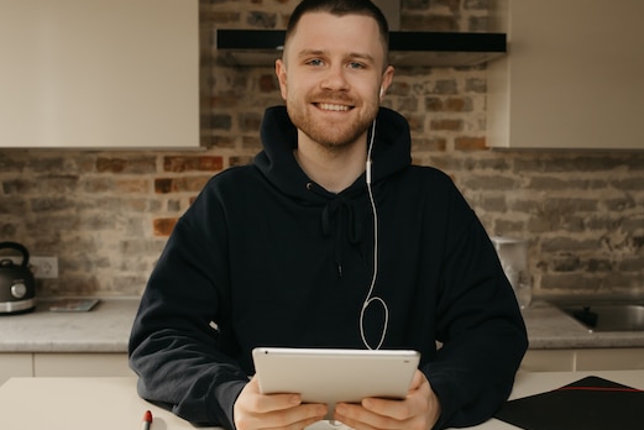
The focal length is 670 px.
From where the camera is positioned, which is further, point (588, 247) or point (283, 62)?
point (588, 247)

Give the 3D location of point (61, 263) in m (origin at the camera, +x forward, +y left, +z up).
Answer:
(2.91, 1.12, -0.21)

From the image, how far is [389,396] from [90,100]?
5.99ft

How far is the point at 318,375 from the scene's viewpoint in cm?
93

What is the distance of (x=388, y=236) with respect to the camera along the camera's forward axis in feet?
5.12

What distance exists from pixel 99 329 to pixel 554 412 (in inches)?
67.4

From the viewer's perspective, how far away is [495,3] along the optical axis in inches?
107

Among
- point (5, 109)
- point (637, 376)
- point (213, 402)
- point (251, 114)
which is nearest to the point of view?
point (213, 402)

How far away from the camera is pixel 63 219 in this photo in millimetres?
2899

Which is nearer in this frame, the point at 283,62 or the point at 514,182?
the point at 283,62

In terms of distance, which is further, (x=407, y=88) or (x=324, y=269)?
(x=407, y=88)

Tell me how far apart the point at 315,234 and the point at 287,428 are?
23.0 inches

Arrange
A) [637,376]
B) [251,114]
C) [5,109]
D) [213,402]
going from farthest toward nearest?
[251,114]
[5,109]
[637,376]
[213,402]

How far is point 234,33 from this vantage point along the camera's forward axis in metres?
2.27

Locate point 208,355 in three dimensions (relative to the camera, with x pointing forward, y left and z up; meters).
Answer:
(1.31, 0.22, -0.27)

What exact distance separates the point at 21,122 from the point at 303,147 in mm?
1321

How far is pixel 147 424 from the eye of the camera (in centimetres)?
112

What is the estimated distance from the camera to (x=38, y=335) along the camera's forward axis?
2339 mm

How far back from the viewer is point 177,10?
7.93 feet

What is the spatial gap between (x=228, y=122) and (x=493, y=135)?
111cm

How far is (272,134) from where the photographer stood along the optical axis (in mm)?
1645

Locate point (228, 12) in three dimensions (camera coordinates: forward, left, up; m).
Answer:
(2.82, 0.39, 0.85)

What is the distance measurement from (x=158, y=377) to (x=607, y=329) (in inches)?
72.2
